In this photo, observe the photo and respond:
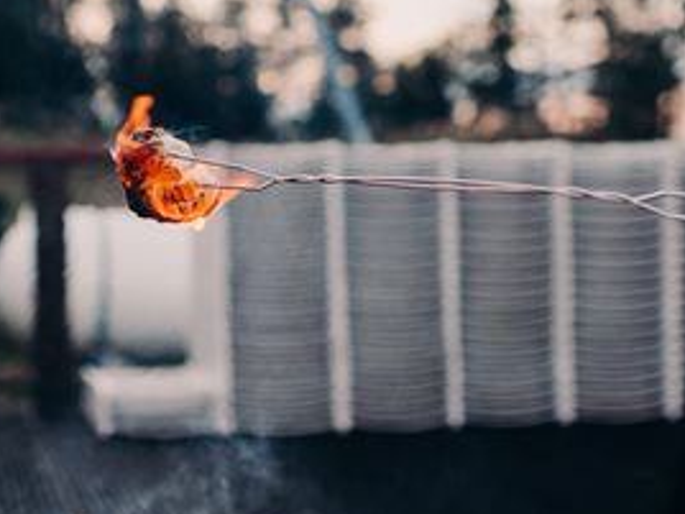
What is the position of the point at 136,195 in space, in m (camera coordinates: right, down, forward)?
(-0.26, -0.08, 1.86)

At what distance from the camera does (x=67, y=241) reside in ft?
23.9

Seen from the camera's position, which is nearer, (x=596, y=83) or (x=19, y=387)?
(x=19, y=387)

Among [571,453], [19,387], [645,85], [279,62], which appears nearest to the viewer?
[571,453]

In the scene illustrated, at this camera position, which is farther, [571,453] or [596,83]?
[596,83]

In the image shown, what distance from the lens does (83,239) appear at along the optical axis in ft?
29.1

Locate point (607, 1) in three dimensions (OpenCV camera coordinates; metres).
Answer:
(3.62, -3.50, 20.51)

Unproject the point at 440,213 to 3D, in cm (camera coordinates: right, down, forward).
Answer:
(45, -20, 683)

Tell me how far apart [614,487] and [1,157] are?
3220 millimetres

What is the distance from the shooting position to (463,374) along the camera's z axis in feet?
22.8

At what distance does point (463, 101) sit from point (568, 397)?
14269 millimetres

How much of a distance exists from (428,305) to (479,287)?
0.26 m

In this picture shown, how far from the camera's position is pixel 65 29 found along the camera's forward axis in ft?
97.8

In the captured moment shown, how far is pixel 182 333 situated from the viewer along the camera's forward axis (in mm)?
8719

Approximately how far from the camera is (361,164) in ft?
22.1

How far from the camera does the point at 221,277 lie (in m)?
6.69

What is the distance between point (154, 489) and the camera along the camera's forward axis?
5.74 m

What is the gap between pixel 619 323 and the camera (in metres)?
7.03

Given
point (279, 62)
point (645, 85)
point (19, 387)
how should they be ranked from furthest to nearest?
point (279, 62)
point (645, 85)
point (19, 387)

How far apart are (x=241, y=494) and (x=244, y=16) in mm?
26803

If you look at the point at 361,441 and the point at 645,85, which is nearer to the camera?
the point at 361,441

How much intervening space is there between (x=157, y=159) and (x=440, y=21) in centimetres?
2232

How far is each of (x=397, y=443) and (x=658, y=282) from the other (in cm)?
149
